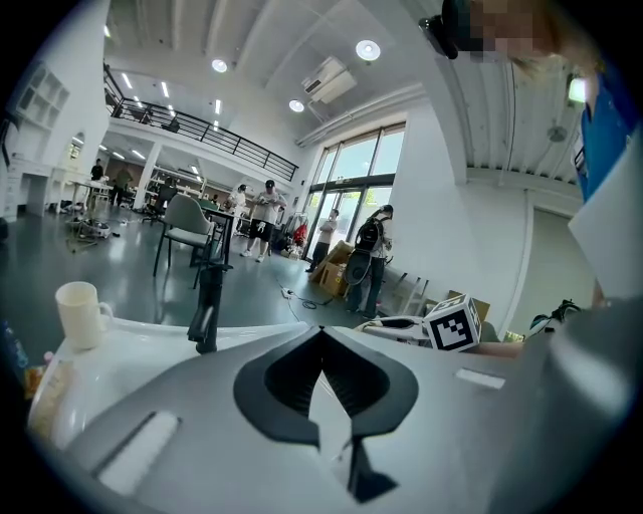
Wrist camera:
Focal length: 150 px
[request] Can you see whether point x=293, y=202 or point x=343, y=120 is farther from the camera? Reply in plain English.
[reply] Point x=293, y=202, I'd say.
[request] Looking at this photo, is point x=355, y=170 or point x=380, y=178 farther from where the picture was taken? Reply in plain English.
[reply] I'd go with point x=355, y=170.
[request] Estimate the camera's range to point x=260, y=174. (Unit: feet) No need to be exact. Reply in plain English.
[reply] Approximately 17 ft.
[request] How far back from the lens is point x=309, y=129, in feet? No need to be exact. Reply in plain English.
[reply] Looks like 18 ft.
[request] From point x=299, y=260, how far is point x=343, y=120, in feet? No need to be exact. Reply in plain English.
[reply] Looks like 15 ft.
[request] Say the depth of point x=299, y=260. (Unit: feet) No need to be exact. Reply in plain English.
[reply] Looks like 15 ft.
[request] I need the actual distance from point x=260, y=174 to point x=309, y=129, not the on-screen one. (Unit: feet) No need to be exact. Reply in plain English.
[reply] 10 ft or so.
